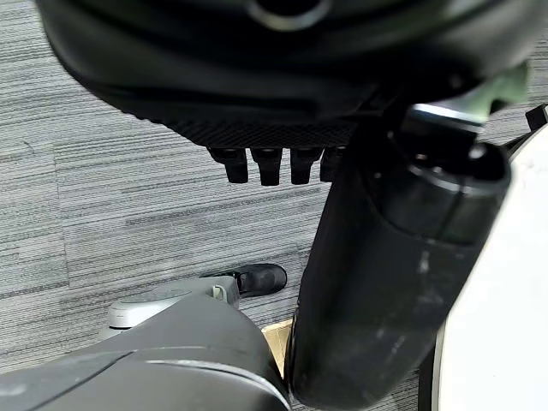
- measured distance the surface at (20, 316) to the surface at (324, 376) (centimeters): 74.5
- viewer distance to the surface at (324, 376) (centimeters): 7.0
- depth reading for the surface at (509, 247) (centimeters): 25.1
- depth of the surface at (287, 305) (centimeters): 58.4
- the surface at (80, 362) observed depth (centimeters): 10.2
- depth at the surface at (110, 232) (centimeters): 56.7
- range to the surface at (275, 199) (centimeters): 62.1
